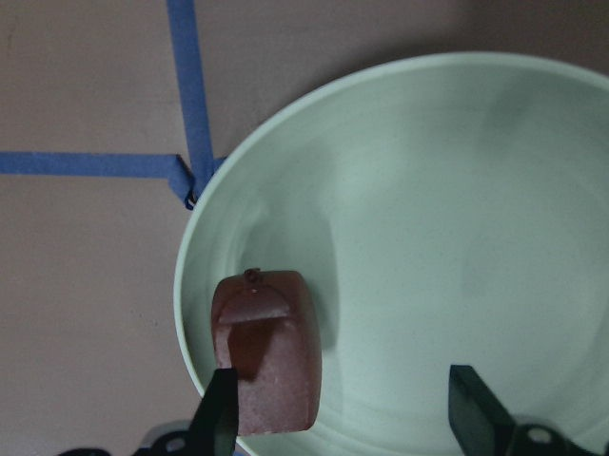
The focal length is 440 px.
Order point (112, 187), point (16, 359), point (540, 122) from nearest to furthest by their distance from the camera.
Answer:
point (540, 122) < point (112, 187) < point (16, 359)

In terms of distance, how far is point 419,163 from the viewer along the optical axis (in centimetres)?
15.6

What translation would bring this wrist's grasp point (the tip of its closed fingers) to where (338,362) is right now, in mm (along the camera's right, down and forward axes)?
(2, 2, 37)

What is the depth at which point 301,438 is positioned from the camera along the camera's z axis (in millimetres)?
204

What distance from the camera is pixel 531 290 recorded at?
0.556 ft

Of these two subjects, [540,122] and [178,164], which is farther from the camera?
[178,164]

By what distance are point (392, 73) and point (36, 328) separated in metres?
0.212

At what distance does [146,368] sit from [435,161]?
17.2 cm

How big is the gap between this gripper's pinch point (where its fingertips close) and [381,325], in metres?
0.037

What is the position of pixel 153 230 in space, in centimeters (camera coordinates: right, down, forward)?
(-6.6, 0.0, 19.0)

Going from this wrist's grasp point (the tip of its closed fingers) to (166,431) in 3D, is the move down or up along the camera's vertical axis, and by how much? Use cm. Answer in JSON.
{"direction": "down", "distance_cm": 5.3}

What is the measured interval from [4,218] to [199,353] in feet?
0.365

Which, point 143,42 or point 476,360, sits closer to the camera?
point 143,42

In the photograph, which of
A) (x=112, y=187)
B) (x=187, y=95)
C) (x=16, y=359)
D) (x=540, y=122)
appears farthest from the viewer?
(x=16, y=359)

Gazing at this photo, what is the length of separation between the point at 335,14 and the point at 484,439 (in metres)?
0.136

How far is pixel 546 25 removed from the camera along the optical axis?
0.449 ft

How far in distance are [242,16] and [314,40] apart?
26 millimetres

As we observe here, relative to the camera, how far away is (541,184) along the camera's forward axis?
0.499 feet

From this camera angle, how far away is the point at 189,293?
0.171 m

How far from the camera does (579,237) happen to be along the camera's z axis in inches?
6.19

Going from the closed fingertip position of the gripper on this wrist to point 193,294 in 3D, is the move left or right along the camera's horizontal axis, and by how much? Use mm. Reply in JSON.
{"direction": "left", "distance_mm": 57}

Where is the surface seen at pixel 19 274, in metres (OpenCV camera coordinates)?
(-0.138, 0.021, 0.211)

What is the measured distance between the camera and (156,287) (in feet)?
0.661

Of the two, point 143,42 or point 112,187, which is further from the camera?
point 112,187

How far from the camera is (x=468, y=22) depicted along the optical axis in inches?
5.51

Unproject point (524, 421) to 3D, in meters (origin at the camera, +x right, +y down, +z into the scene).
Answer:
(0.093, 0.082, 0.189)

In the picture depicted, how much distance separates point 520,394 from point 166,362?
16.4 cm
